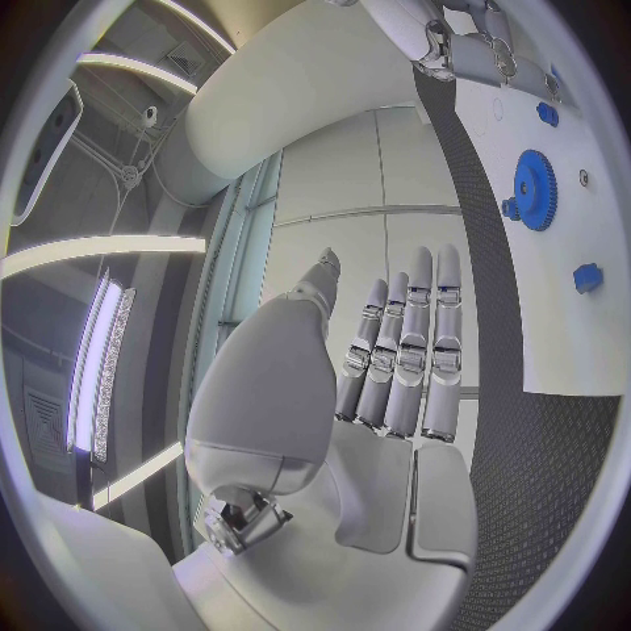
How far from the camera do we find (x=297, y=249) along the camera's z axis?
3.625ft

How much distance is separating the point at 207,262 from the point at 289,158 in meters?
1.101

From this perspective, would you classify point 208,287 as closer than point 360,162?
No

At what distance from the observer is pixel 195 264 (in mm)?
1544

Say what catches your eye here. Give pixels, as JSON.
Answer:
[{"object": "small blue peg", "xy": [588, 276]}, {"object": "blue gear", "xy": [533, 188]}]

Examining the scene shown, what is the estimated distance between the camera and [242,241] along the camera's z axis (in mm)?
1824

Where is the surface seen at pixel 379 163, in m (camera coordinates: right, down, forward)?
(0.376, -0.771, 0.912)

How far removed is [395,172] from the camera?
865 mm

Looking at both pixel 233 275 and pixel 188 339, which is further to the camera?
pixel 233 275

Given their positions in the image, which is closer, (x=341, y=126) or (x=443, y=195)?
(x=443, y=195)

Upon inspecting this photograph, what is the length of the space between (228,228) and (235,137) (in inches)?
35.43

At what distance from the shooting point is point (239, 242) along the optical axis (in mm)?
1831

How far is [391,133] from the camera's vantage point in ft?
2.908

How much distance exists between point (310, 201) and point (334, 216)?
8.40 inches

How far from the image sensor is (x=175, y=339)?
152.9cm

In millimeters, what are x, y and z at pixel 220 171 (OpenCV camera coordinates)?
(-822, -990, 1174)

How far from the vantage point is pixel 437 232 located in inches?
29.66

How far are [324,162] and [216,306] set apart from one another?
1572 millimetres
